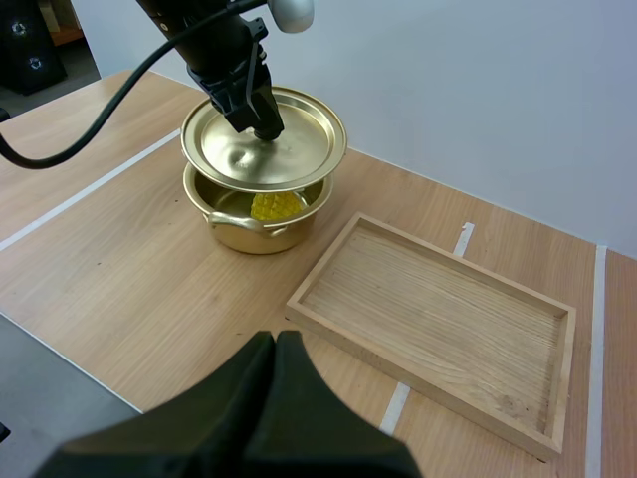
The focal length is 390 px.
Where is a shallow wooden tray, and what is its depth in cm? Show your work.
Pixel: (463, 334)
Opposite edges: (324, 255), (567, 389)
Apparent size = √((567 − 324)² + (389 − 255)²) = 277 px
Physical size ≈ 25.8 cm
Depth = focal length × physical size / apparent size = 390 × 25.8 / 277 = 36.3 cm
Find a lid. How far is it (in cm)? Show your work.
Pixel: (246, 163)
Opposite edges: (186, 157), (343, 126)
Apparent size = √((343 − 186)² + (157 − 126)²) = 160 px
Physical size ≈ 16.9 cm
Depth = focal length × physical size / apparent size = 390 × 16.9 / 160 = 41.2 cm
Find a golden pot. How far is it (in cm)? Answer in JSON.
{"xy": [289, 233], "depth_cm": 41.5}
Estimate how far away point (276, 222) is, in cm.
38.1
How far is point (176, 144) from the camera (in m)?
0.570
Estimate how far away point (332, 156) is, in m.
0.395
